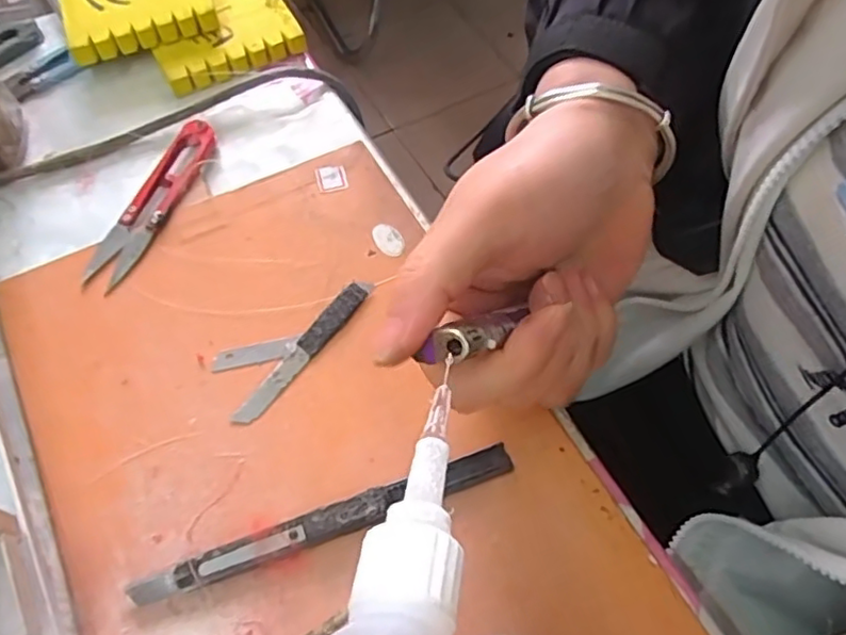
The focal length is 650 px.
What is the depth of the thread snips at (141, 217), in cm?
31.7
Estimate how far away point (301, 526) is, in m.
0.236
